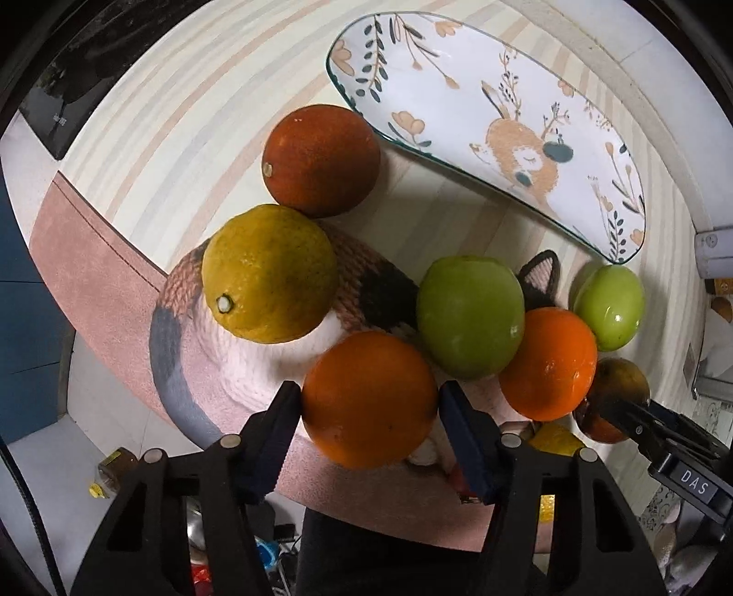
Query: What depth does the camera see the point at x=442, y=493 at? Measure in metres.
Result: 0.157m.
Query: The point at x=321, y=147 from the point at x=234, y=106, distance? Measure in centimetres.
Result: 10.8cm.
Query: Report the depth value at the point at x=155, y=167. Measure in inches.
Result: 5.0in.
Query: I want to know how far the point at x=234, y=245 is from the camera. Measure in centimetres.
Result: 8.8cm.
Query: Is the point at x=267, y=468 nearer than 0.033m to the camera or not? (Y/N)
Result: N.
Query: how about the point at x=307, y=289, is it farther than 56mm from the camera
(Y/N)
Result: Y.
